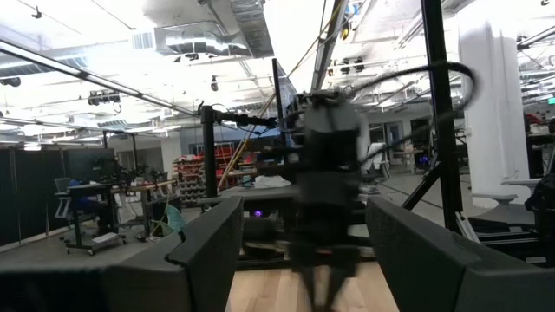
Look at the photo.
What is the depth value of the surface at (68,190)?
3.146 m.
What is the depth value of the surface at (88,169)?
3.409 m.
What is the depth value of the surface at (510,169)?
2.963 m.
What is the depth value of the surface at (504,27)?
2.984 m.
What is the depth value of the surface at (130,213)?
3.716 m.
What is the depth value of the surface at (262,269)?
0.696 m.
